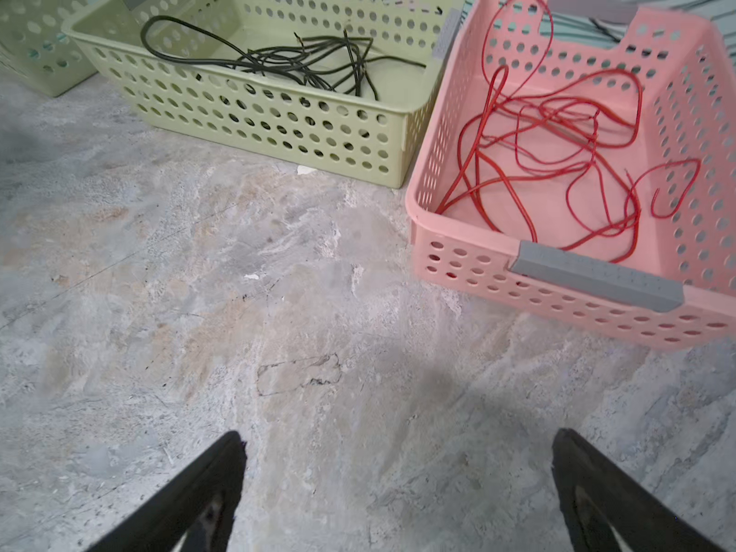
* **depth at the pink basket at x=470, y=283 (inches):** 9.0
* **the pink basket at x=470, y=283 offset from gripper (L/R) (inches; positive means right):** 2.2
